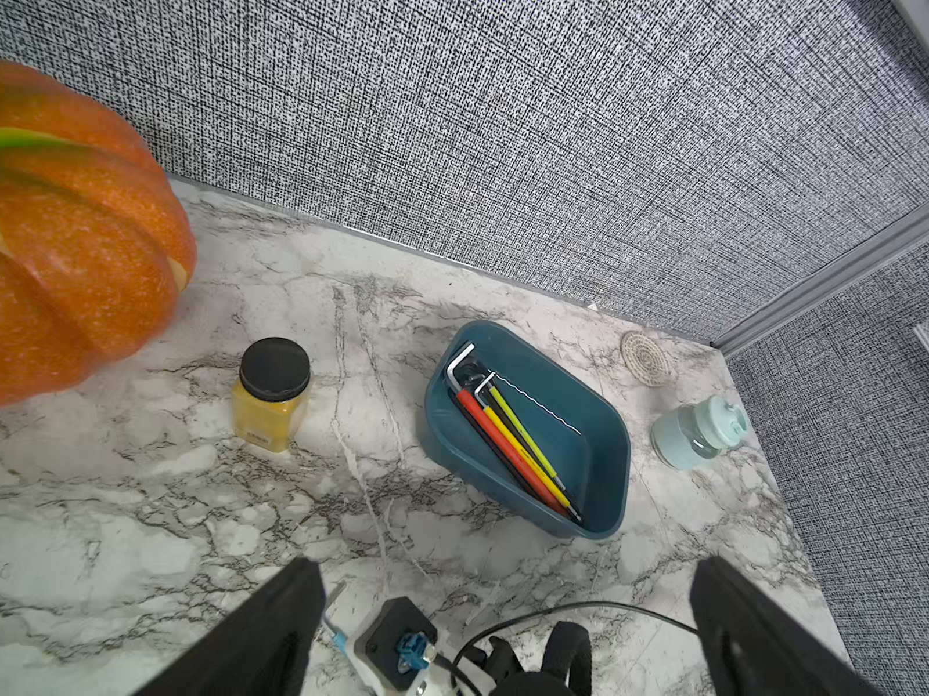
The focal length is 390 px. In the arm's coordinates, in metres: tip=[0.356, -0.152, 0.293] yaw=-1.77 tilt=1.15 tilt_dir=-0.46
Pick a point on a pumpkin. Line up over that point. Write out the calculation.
Pumpkin: pixel (50, 241)
Where the gripper would land: (315, 625)
Gap right in the image ≈ -0.200 m
Gap up in the image ≈ 0.162 m
Image right, in the arm's axes = (cos(yaw), sin(yaw)) = (cos(-1.77), sin(-1.77)) = (-0.198, -0.980)
Image up, in the arm's axes = (-sin(yaw), cos(yaw)) = (0.980, -0.198)
Move = gap right * image right + gap up * image up = -0.200 * (-0.198, -0.980) + 0.162 * (0.980, -0.198) = (0.198, 0.164) m
Goal = tip + move = (0.356, -0.152) + (0.198, 0.164) = (0.554, 0.012) m
Distance to move = sqrt(0.198^2 + 0.164^2) = 0.257 m
Already lined up (within 0.02 m)? 0.257 >= 0.02, so no
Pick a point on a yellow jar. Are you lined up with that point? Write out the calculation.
Yellow jar: pixel (272, 397)
Where the gripper would land: (315, 625)
Gap right in the image ≈ -0.073 m
Gap up in the image ≈ 0.117 m
Image right, in the arm's axes = (cos(yaw), sin(yaw)) = (cos(-1.77), sin(-1.77)) = (-0.198, -0.980)
Image up, in the arm's axes = (-sin(yaw), cos(yaw)) = (0.980, -0.198)
Move = gap right * image right + gap up * image up = -0.073 * (-0.198, -0.980) + 0.117 * (0.980, -0.198) = (0.129, 0.048) m
Goal = tip + move = (0.356, -0.152) + (0.129, 0.048) = (0.485, -0.104) m
Distance to move = sqrt(0.129^2 + 0.048^2) = 0.138 m
Lined up (within 0.02 m)? 0.138 >= 0.02, so no
